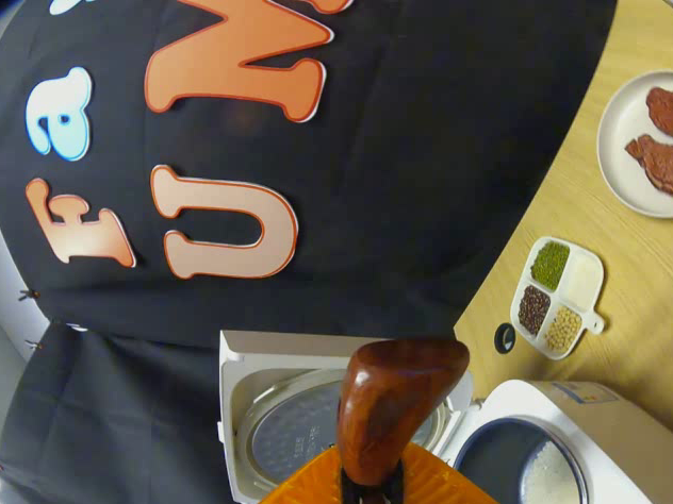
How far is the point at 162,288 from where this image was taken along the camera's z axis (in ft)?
2.447

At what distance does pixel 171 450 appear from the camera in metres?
0.666

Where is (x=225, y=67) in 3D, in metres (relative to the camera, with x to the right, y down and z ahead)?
(-0.178, -0.330, 0.439)

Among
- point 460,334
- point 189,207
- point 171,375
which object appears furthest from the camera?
point 171,375

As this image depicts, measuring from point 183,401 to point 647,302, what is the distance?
3.355ft

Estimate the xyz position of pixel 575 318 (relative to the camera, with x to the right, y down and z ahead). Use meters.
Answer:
(0.304, 0.089, 0.351)

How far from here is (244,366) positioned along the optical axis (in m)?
0.198

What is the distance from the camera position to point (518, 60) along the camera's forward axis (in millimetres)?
397

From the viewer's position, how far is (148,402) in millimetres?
763

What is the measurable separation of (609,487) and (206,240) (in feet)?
2.386

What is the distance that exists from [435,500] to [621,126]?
47.2cm

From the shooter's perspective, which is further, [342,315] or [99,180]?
[342,315]

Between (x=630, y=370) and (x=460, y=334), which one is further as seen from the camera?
(x=460, y=334)

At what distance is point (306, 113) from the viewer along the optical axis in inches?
19.51

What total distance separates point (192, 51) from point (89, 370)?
98.8 centimetres

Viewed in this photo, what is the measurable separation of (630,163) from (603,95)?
15.7 cm

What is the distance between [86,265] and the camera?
2.316 feet

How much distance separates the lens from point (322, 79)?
0.456 m

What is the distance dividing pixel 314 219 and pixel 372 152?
0.176 meters

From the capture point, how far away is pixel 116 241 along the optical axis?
0.662 m

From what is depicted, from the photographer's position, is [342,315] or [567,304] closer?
[567,304]

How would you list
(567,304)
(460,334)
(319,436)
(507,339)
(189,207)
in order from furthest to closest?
1. (460,334)
2. (189,207)
3. (507,339)
4. (567,304)
5. (319,436)

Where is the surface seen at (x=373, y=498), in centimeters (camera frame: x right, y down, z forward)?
(1.0, 9.1, 8.4)
